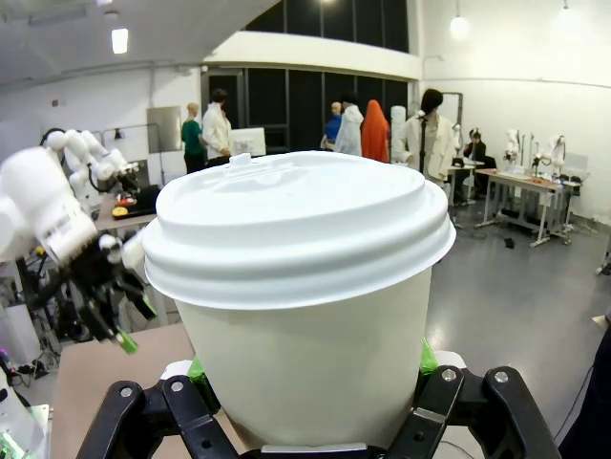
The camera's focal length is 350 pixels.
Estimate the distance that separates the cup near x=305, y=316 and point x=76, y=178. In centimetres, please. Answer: 289.6 centimetres.
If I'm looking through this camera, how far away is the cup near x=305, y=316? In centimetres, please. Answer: 6.8 centimetres.
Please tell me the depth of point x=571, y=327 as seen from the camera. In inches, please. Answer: 81.8 inches.
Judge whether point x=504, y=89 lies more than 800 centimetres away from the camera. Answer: No.
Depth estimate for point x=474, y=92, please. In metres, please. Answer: 6.190 metres.
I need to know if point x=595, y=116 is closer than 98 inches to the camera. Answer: No.
